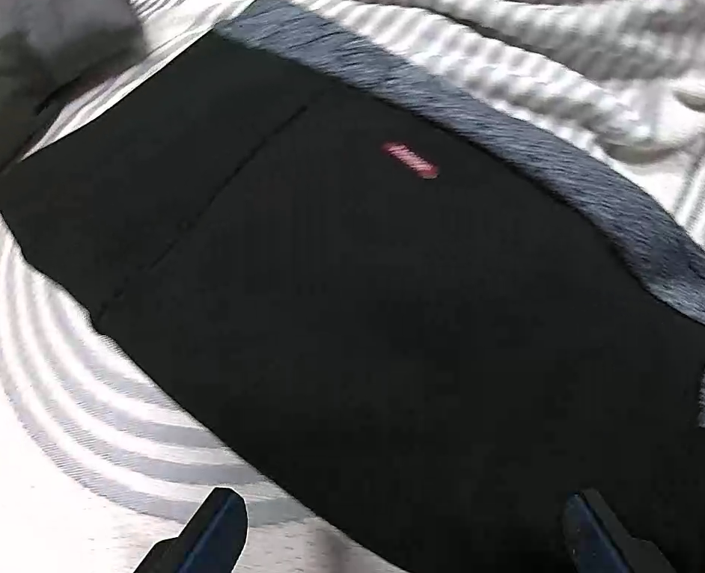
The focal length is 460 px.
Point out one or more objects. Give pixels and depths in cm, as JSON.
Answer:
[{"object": "pants", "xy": [400, 305], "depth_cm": 16.7}]

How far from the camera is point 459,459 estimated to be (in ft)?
0.476

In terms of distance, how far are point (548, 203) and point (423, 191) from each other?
0.175 ft

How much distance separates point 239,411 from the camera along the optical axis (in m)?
0.149

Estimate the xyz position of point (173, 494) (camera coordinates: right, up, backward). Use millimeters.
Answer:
(-72, -77, -157)

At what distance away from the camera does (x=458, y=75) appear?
236mm

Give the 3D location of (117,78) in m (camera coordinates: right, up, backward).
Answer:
(-0.153, 0.140, -0.252)

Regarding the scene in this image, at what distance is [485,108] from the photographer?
0.188m

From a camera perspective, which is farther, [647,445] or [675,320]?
[675,320]

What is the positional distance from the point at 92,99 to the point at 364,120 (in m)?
0.184

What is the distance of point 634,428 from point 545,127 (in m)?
0.173

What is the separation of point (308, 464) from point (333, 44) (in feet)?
0.611

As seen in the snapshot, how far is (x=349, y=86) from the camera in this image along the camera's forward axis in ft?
0.640

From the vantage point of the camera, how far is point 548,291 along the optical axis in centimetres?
17.6

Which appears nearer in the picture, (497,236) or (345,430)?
(345,430)

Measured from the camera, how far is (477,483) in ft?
0.464

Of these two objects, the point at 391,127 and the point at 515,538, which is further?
the point at 391,127

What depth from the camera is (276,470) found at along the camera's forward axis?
145 millimetres
